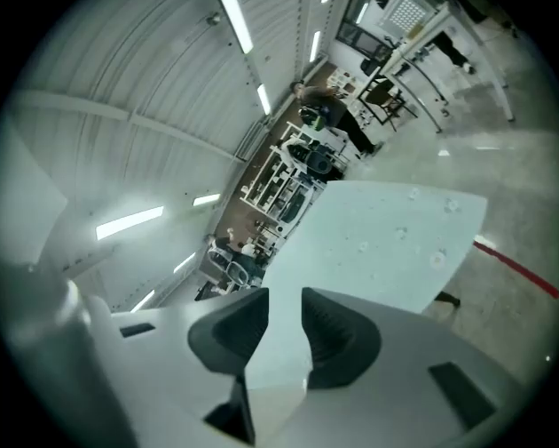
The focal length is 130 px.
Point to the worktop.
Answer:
(377,240)

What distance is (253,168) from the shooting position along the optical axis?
465.7cm

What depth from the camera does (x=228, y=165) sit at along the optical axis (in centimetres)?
410.8

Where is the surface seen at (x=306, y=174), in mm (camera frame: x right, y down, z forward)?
(574, -1053, 2719)

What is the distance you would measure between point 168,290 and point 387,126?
7.953 m

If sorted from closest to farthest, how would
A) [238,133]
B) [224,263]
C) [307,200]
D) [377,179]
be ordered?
[307,200]
[377,179]
[224,263]
[238,133]

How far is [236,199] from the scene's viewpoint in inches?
196.77

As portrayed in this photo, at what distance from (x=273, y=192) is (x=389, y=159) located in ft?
11.791

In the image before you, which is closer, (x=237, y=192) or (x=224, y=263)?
(x=224, y=263)

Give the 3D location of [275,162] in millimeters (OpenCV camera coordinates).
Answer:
(-146, -2122, 4353)

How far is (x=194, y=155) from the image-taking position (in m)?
2.404

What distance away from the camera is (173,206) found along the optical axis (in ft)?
8.952

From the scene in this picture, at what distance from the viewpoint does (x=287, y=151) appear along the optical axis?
2.193m

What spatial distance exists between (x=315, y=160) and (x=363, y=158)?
3.086ft

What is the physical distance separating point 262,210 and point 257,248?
4.714ft

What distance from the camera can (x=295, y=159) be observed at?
2207mm

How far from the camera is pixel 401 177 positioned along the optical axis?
993mm

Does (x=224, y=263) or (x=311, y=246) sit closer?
(x=311, y=246)
